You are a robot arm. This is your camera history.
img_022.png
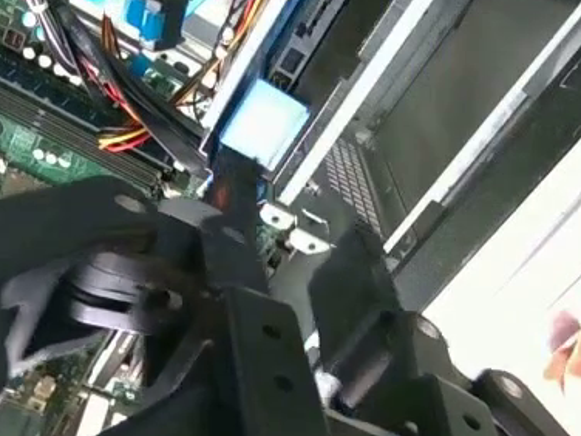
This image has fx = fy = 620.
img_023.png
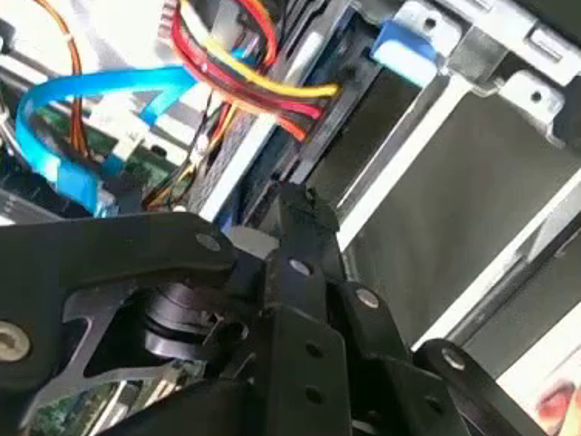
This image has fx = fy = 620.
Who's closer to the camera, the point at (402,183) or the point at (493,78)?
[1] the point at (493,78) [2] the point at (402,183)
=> 1
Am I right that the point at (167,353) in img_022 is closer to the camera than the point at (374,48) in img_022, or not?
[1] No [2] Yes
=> 2
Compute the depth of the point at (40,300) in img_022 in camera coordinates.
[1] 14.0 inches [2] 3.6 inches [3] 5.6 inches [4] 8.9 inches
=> 2
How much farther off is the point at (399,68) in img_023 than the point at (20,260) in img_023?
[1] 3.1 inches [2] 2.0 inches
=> 1
